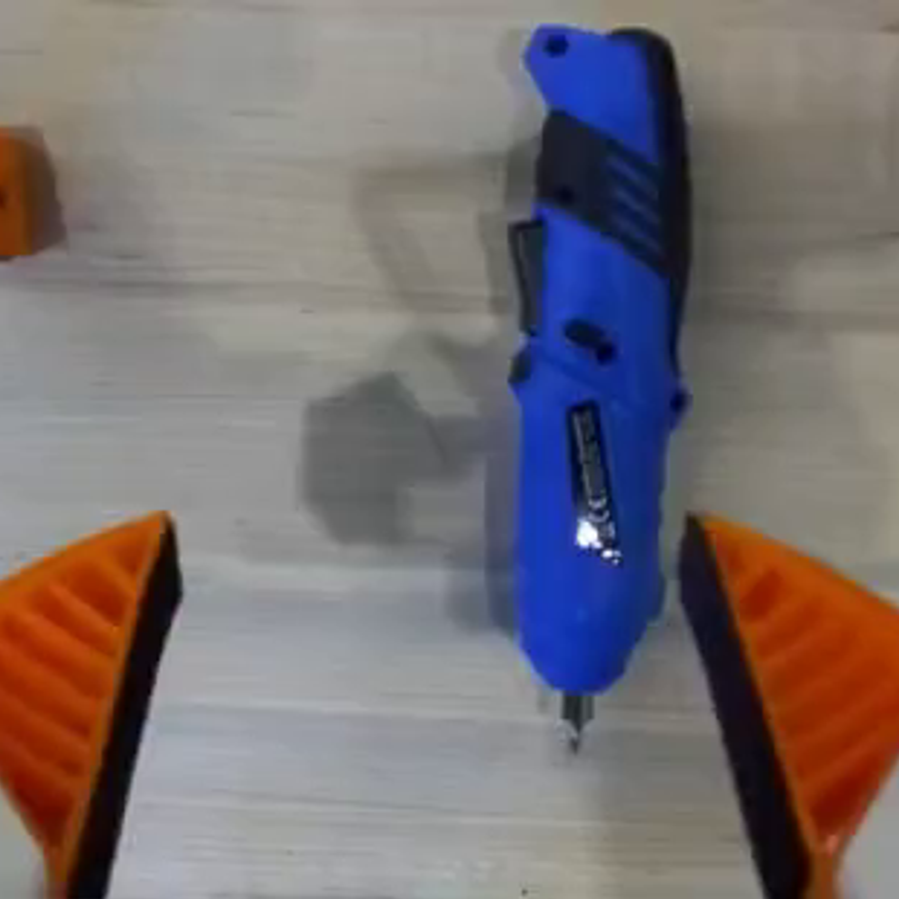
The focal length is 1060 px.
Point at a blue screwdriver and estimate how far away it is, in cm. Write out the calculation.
Location: (598, 378)
Edges: (515, 361), (677, 364)
Apparent size = √((677 − 515)² + (364 − 361)²) = 162 px
True size ≈ 4.9 cm
Depth = focal length × true size / apparent size = 1060 × 4.9 / 162 = 32.1 cm
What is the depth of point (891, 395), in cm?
35.4
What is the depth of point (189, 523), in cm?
37.2
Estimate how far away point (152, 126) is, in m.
0.342
